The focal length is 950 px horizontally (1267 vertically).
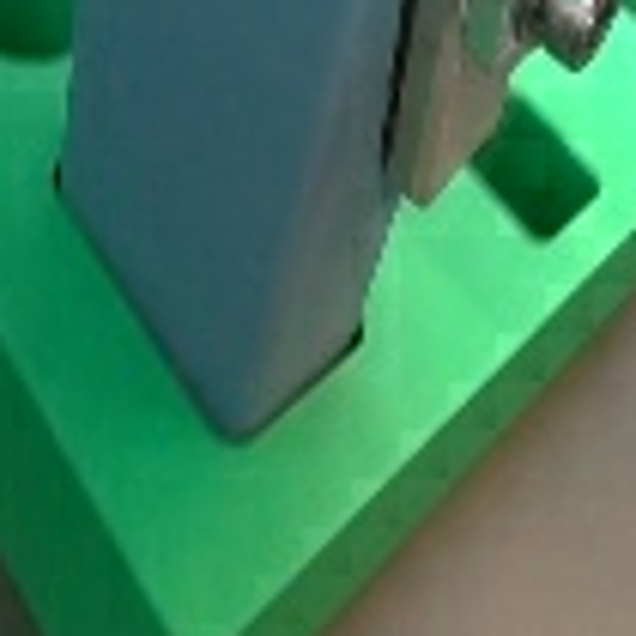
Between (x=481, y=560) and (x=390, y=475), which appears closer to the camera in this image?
(x=390, y=475)

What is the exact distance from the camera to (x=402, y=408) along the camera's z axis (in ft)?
0.536

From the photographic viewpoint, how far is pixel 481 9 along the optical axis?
109mm

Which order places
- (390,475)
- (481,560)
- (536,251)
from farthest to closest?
1. (481,560)
2. (536,251)
3. (390,475)

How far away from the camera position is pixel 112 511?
0.456ft

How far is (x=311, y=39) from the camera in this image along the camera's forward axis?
0.372 feet

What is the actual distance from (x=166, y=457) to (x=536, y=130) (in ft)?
0.368

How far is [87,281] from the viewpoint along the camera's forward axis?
156mm

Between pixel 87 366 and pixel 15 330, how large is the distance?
1.2 centimetres

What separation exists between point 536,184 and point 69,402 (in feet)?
0.397

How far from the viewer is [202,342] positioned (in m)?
0.145

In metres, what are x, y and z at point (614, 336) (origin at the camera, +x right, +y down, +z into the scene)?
(0.078, 0.003, 0.261)

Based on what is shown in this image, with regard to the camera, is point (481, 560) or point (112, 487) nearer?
point (112, 487)

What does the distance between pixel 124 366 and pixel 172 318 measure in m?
0.010

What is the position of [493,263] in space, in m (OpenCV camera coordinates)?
(0.034, -0.008, 0.187)

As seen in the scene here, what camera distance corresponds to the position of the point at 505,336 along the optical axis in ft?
0.586

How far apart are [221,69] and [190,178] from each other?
15mm

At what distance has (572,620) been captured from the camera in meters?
0.214

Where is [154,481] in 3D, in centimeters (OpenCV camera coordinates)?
(-2.5, 1.8, 14.3)

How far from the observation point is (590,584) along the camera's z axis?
220mm

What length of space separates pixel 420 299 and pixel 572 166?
5.7 centimetres

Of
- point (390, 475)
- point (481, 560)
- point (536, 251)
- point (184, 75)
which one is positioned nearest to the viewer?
point (184, 75)
